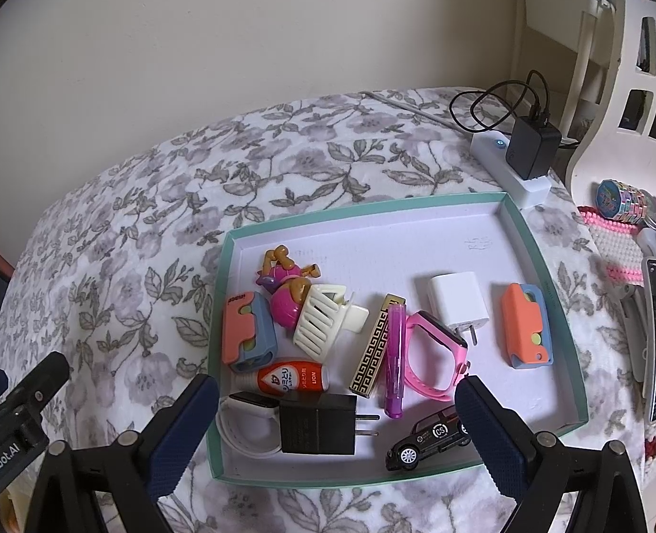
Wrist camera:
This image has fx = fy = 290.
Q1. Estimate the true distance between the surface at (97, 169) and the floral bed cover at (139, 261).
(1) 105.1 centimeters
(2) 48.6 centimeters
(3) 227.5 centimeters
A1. (2) 48.6 centimeters

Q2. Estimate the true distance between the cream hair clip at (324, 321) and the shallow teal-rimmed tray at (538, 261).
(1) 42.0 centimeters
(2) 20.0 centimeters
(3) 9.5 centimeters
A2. (2) 20.0 centimeters

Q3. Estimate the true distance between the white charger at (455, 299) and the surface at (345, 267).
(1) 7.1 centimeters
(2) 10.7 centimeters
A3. (2) 10.7 centimeters

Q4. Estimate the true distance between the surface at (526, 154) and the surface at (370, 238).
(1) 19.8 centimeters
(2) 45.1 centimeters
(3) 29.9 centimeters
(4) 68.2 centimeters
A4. (1) 19.8 centimeters

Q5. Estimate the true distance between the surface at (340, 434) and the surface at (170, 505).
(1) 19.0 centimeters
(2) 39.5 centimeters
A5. (1) 19.0 centimeters

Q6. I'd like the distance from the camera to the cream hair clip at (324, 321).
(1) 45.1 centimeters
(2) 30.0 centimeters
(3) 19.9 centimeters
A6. (3) 19.9 centimeters

